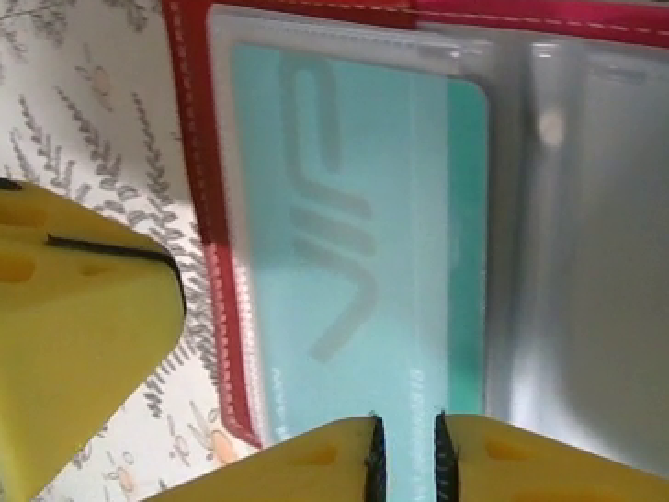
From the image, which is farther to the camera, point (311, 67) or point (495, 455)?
point (311, 67)

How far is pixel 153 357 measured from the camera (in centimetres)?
13.1

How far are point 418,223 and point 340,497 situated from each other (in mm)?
43

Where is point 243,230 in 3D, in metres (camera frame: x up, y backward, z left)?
(0.004, -0.137, 0.017)

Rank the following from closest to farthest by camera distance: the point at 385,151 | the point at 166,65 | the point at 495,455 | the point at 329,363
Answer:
the point at 495,455 → the point at 385,151 → the point at 329,363 → the point at 166,65

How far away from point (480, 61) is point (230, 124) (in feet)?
0.18

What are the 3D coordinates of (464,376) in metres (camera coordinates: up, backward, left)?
(-0.018, -0.108, -0.019)

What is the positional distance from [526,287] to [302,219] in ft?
0.14

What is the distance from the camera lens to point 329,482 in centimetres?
7.5

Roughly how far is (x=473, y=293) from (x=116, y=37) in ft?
0.38

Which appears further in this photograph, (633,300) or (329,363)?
(329,363)

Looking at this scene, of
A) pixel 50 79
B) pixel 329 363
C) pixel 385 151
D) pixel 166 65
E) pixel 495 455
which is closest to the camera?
pixel 495 455

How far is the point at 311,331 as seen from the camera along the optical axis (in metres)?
0.13

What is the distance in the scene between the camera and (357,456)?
0.263 feet

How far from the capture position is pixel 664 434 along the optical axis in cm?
9.0

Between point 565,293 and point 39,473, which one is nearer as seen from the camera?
point 565,293

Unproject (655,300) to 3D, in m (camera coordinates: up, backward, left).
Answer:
(-0.006, -0.085, -0.039)

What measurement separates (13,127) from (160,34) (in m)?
0.10

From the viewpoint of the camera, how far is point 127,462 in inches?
10.07

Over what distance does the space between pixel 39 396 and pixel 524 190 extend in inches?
3.02

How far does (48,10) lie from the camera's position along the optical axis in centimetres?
19.4

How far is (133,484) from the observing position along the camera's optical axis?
258 mm

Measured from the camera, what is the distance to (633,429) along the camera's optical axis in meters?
0.09
